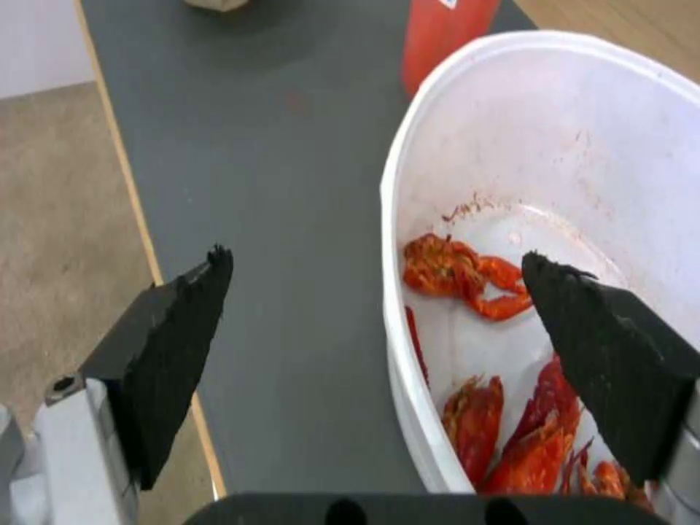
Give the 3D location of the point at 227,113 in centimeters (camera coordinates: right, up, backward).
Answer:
(-9.4, 8.5, -26.8)

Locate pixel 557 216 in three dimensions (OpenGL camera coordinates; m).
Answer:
(0.146, 0.024, -0.249)

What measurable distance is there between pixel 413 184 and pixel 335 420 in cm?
10.6

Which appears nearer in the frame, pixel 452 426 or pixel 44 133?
pixel 452 426

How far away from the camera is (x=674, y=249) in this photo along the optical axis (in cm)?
21.4

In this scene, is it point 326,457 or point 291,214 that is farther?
point 291,214

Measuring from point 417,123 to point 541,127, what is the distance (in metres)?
0.11

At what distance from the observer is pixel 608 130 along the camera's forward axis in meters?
0.21

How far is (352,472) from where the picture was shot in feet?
0.61

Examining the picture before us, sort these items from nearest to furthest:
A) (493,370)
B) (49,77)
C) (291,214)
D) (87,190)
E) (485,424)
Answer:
(485,424), (493,370), (291,214), (87,190), (49,77)

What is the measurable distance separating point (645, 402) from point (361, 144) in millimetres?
223

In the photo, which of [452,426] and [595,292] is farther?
[452,426]

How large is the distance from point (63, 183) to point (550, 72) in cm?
133.8

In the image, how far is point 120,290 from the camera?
0.97m

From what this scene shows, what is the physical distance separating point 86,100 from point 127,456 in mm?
1490

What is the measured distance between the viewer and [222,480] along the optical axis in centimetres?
17.7

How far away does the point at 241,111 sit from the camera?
10.63 inches

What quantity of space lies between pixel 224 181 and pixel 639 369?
0.23 meters

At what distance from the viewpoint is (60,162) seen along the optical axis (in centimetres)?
110.5

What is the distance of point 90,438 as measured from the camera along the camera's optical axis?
0.197ft

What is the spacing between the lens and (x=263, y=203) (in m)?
0.24

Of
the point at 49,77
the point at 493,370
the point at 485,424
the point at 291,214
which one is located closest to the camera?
the point at 485,424

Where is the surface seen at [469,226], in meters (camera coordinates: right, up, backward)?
(0.084, 0.019, -0.251)
